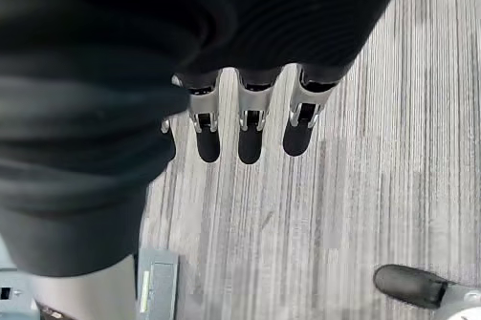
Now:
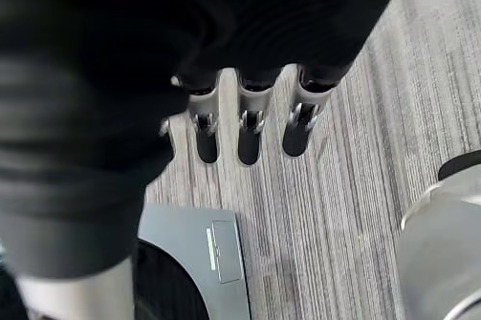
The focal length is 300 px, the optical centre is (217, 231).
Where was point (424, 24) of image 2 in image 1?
[367, 144]
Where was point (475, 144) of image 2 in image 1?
[384, 257]
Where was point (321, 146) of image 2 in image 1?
[267, 218]
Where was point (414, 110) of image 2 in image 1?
[344, 211]
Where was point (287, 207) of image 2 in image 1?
[226, 263]
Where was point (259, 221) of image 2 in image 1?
[199, 268]
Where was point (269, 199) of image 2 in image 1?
[212, 250]
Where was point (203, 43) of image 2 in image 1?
on the gripper
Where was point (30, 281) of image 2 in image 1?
on the gripper
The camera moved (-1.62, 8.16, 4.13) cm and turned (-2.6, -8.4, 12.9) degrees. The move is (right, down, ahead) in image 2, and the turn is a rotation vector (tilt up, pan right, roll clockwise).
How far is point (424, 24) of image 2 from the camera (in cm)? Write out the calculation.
Same point in image 1: (367, 144)
Lens distortion: small
Without the rotation = (367, 144) rotated by (2.6, 8.4, -12.9) degrees = (401, 81)
Parallax in y = 81 − 24 = 57 px
Pixels from centre = 81 − 231 = -150 px
Depth = (focal length × move down − pixels from centre × move ahead) / parallax = (300 × 8.16 − (-150) × 4.13) / 57 = (2448 − (-619.5)) / 57 = 3067.5 / 57 = 53.8 cm
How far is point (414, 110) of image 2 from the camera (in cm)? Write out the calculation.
Same point in image 1: (344, 211)
Lens distortion: small
Without the rotation = (344, 211) rotated by (2.6, 8.4, -12.9) degrees = (390, 160)
Parallax in y = 160 − 110 = 50 px
Pixels from centre = 160 − 231 = -71 px
Depth = (focal length × move down − pixels from centre × move ahead) / parallax = (300 × 8.16 − (-71) × 4.13) / 50 = (2448 − (-293.23)) / 50 = 2741.23 / 50 = 54.8 cm
